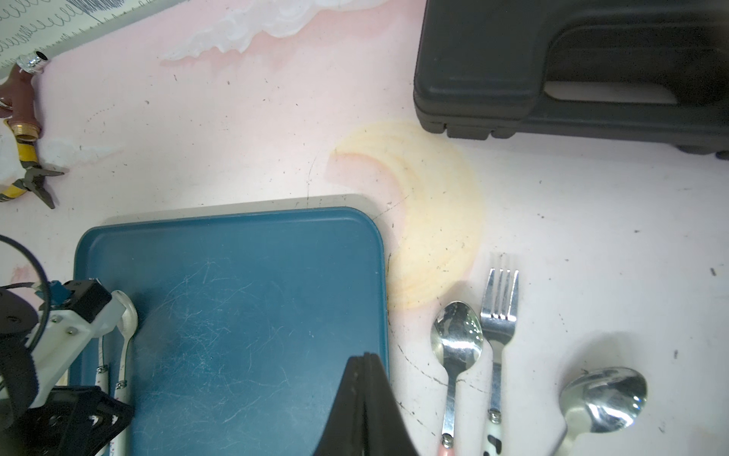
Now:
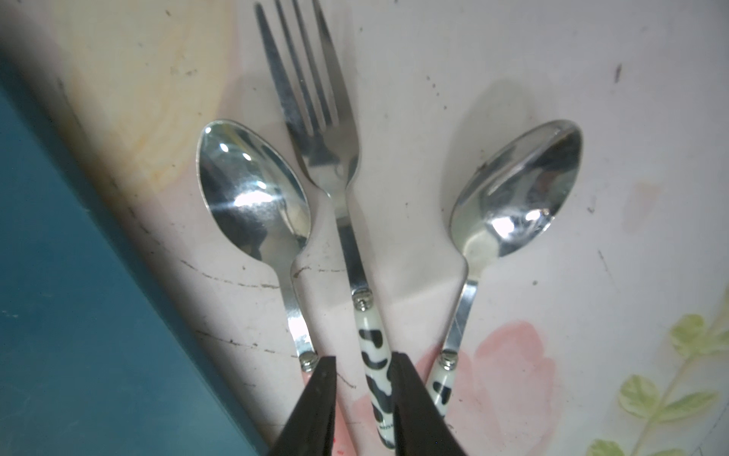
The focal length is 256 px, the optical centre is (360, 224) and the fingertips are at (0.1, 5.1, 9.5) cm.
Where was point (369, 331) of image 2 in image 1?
[495, 439]
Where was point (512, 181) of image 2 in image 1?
[602, 388]
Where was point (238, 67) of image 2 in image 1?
[467, 276]
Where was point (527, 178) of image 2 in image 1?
[609, 391]
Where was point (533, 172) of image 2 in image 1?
[613, 389]
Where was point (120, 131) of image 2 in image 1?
[403, 279]
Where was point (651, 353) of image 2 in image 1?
out of view
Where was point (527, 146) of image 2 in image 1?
[612, 374]
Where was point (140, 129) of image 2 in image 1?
[412, 282]
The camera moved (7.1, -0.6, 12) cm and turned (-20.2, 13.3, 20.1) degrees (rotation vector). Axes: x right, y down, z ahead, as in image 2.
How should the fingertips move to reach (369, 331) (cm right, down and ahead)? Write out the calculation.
Same point in image 1: (495, 439)
Lens distortion: small
Corrected for the turn = (495, 439) rotated by (20.2, -13.3, -20.1) degrees = (447, 272)
Parallax in x = 447 − 369 = 78 px
Pixels from centre = 447 − 360 = 87 px
Depth = (focal length × move right − pixels from centre × move ahead) / parallax = (256 × 7.1 − 87 × 12) / 78 = (1817.6 − 1044) / 78 = 773.6 / 78 = 9.9 cm
Right of the camera ≈ 0.3 cm
Down from the camera ≈ 3.9 cm
Offset = (right, down, depth) − fingertips = (0.3, 3.9, 9.9) − (0.1, 5.1, 9.5) = (0.2, -1.2, 0.4) cm
Between the fingers? maybe
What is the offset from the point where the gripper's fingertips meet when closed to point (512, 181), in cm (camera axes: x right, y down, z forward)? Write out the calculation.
Same point in image 1: (602, 388)
Lens distortion: small, but non-square pixels can throw off triangulation
Estimated depth ≈ 8.0 cm
Right of the camera ≈ 4.8 cm
Down from the camera ≈ -1.2 cm
Offset = (right, down, depth) − fingertips = (4.8, -1.2, 8.0) − (0.1, 5.1, 9.5) = (4.7, -6.3, -1.5) cm
Between the fingers? no
